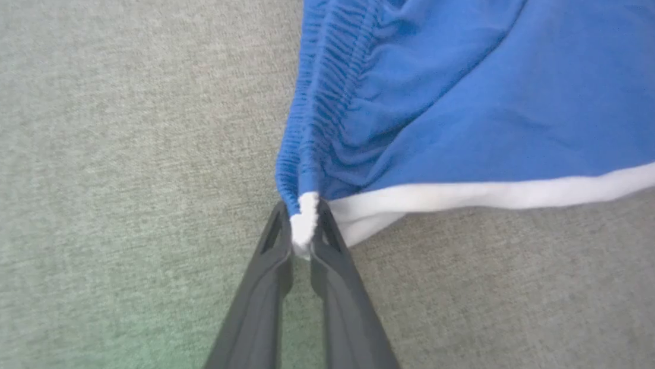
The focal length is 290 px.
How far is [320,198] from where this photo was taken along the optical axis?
9.3 cm

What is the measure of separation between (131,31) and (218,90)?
0.169 ft

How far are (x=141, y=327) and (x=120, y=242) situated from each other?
0.028 metres

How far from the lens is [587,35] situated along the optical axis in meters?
0.146

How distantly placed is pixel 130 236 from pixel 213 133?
0.148 ft

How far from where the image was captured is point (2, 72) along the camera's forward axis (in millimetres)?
107

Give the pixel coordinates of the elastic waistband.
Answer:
(332, 67)

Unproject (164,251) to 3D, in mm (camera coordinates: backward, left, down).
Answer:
(-92, 53, 22)

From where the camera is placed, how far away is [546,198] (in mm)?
114

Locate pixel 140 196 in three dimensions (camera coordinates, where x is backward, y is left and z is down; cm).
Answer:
(-9.6, 6.4, 0.4)

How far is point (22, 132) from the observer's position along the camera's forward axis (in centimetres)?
9.9

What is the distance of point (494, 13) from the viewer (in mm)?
132

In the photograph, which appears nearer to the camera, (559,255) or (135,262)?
(135,262)

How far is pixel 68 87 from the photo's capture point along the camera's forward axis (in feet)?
0.351

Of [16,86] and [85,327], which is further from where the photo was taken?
[16,86]

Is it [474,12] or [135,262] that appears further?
[474,12]

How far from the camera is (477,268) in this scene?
10.5 cm

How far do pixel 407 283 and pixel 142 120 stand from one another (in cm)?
11.3
